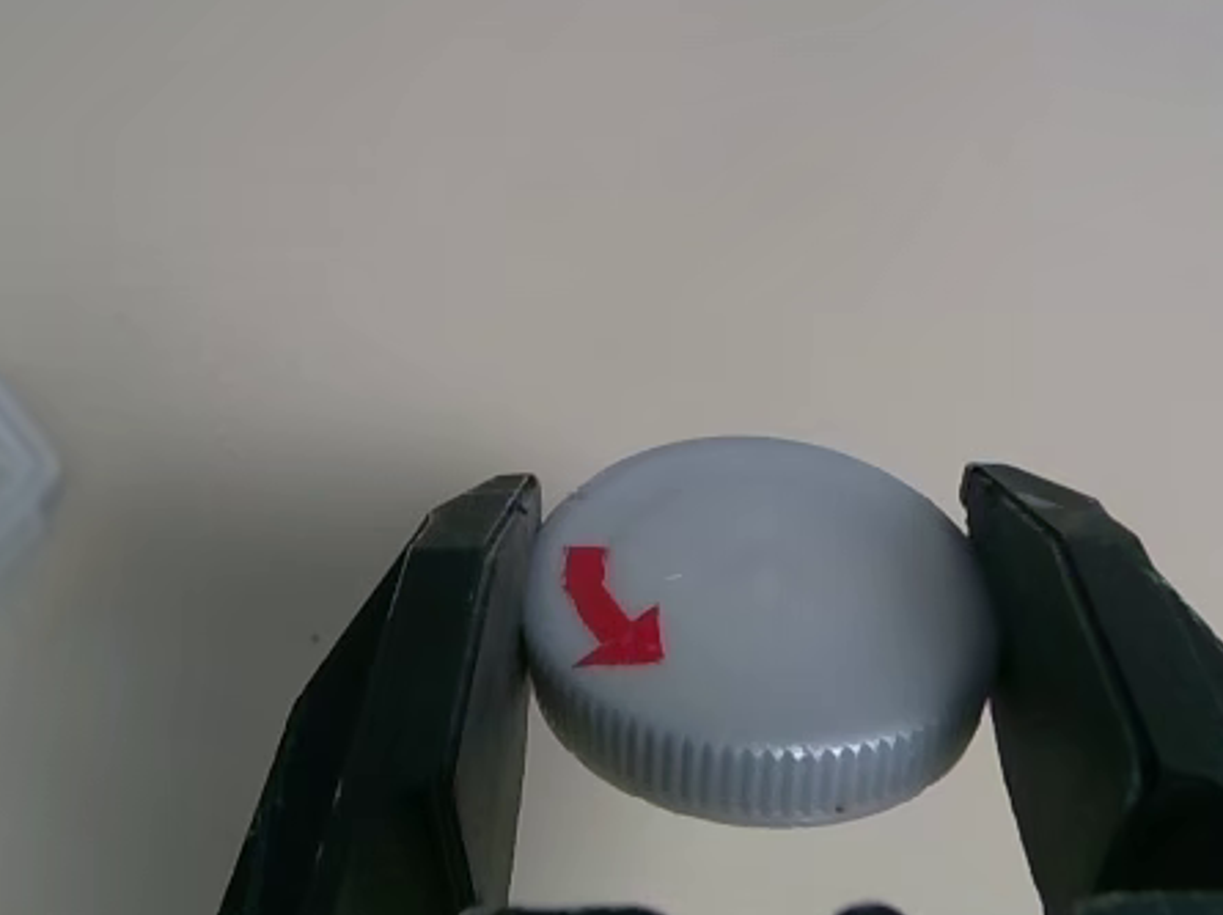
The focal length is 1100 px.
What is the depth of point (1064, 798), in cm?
9.1
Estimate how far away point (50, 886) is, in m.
0.161
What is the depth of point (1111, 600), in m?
0.093
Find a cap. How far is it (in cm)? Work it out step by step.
Location: (757, 630)
Endpoints: (526, 631), (993, 631)
Size in the image = 993 − 526 = 467 px
Real size ≈ 4.6 cm
Depth = focal length × real size ÷ size in the image = 1100 × 4.6 ÷ 467 = 10.8 cm
